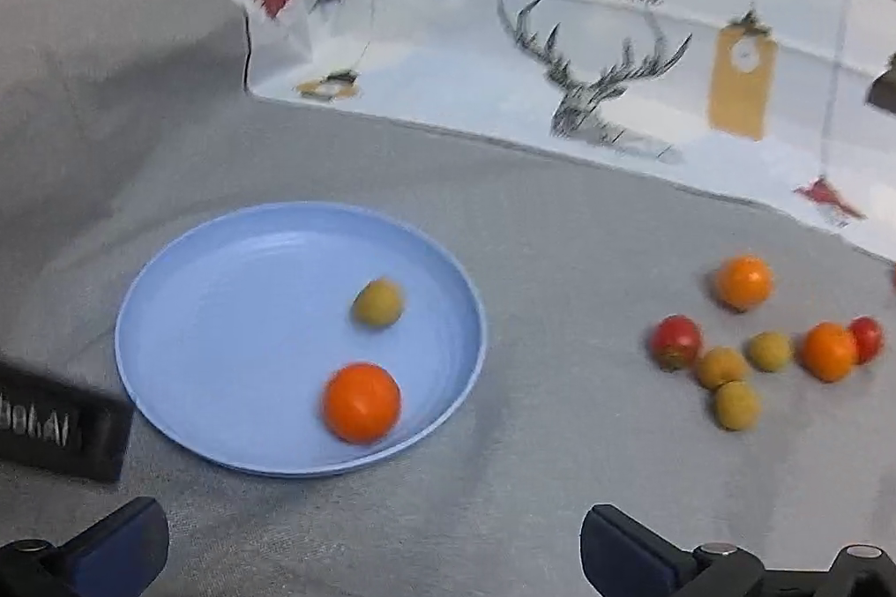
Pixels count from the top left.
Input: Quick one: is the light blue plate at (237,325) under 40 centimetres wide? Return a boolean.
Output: true
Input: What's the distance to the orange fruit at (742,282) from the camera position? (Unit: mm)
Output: 379 millimetres
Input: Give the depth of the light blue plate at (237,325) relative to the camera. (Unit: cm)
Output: 36.0 centimetres
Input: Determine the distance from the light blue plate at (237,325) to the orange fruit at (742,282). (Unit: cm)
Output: 31.5 centimetres
